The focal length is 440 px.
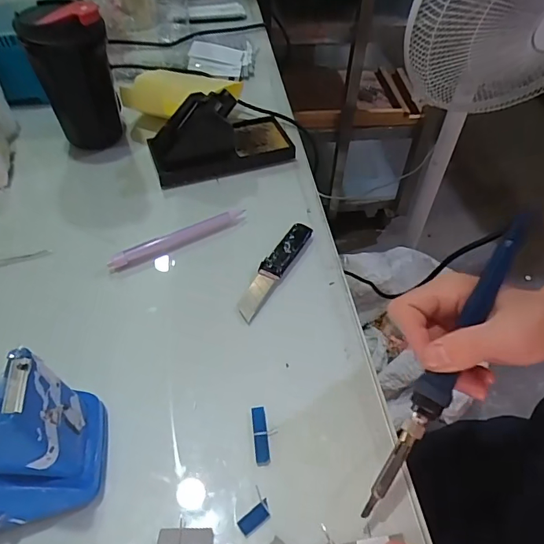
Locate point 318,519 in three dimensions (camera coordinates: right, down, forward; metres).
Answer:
(0.029, 0.155, 0.274)

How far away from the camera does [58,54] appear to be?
0.43 meters

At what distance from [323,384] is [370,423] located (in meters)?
0.04

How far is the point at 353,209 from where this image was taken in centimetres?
154.5

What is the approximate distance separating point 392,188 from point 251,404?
128.0cm

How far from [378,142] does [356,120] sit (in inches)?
3.80

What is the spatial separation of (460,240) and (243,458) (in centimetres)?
158.9

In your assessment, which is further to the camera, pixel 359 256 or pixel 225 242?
pixel 359 256

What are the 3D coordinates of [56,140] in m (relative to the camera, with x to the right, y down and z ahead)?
(-0.252, -0.153, 0.513)

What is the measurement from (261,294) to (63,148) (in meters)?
0.31

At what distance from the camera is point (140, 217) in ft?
1.48

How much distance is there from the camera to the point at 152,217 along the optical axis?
1.486 ft

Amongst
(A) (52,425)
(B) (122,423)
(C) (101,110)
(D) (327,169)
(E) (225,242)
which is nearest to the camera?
(A) (52,425)

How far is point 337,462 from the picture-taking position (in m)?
0.30

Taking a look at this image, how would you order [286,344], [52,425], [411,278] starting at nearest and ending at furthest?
[52,425] → [286,344] → [411,278]

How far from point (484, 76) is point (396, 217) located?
864mm

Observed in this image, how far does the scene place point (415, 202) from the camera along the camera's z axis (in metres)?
1.51

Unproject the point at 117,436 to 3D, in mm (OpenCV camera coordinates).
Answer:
(-111, 119, 317)

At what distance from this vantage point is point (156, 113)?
53.8cm

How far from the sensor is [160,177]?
47.5cm

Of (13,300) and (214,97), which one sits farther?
(214,97)

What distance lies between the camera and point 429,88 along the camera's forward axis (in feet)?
2.35

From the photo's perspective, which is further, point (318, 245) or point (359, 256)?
point (359, 256)
